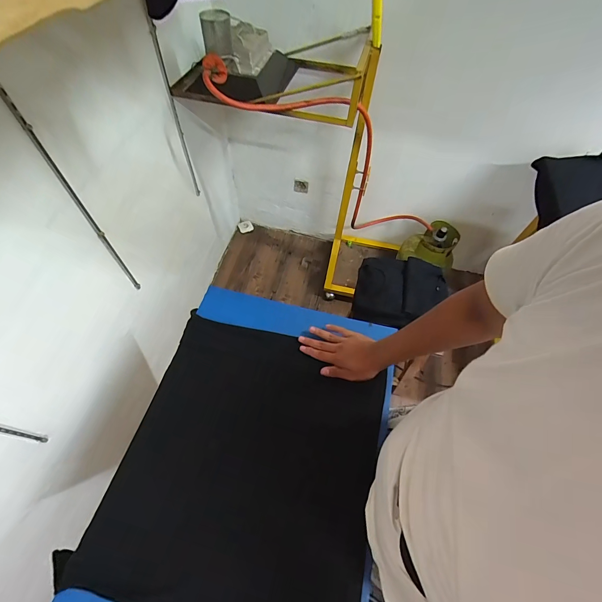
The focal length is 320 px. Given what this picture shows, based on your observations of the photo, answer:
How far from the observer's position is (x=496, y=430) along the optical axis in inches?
10.11

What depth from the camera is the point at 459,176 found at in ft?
4.664

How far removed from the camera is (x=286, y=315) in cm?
80.4

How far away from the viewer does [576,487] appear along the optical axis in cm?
19.4

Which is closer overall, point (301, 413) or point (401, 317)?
point (301, 413)

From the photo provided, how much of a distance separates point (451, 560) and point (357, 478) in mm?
324

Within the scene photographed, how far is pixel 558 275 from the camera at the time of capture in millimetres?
259

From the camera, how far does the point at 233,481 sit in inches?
23.31

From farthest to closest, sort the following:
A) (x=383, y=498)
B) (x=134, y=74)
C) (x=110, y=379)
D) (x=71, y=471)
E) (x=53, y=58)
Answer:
(x=110, y=379) → (x=71, y=471) → (x=134, y=74) → (x=53, y=58) → (x=383, y=498)

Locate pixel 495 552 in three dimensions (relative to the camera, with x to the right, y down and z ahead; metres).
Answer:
(0.142, 0.183, 0.231)

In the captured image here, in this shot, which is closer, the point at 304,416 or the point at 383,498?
the point at 383,498

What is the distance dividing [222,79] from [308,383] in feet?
2.905

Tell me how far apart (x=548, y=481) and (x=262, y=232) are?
1832 millimetres

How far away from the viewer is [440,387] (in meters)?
1.543

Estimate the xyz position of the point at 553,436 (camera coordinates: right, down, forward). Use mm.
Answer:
(169, 91, 213)

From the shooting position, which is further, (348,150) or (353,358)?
(348,150)

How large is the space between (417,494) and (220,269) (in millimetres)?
1629

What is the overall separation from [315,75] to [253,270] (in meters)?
1.011

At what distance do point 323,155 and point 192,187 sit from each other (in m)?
0.608

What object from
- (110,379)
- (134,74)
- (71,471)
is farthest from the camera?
(110,379)

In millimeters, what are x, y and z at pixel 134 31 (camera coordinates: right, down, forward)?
(-424, -686, 812)

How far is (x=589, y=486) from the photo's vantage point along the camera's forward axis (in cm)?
18.8

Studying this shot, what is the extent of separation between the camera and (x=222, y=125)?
1.426 metres
